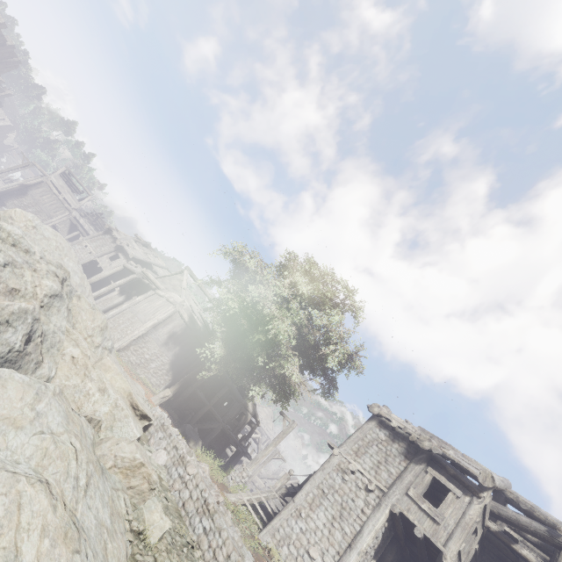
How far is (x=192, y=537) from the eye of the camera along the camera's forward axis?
22.1ft

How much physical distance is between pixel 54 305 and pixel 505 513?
733 inches

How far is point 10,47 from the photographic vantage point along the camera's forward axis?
46.4 meters

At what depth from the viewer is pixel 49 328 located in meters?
7.47

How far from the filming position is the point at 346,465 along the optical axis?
12.8m

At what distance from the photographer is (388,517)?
1129 cm

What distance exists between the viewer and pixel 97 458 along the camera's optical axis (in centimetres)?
537

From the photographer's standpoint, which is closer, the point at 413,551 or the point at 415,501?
the point at 415,501

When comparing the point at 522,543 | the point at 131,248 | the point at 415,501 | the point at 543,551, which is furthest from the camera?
the point at 131,248

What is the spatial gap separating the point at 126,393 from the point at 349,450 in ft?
34.6

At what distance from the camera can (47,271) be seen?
7.71 metres

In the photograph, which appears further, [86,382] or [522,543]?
[522,543]

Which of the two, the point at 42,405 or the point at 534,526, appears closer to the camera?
the point at 42,405

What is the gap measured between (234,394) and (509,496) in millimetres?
17890

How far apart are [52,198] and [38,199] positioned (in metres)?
1.55

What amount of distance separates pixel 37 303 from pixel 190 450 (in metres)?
7.32

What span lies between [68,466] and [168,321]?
56.8ft

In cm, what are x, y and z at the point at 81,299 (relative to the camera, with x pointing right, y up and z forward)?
(-704, -63, 990)

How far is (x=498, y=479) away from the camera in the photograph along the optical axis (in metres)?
11.1

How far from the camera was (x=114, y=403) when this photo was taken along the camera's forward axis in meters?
7.10

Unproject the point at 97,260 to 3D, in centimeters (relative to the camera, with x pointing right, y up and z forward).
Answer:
(-1936, 217, 2958)

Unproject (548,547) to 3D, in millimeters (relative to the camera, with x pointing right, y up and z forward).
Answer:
(13106, -13063, 13773)

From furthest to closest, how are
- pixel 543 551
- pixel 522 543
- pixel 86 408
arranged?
1. pixel 522 543
2. pixel 543 551
3. pixel 86 408
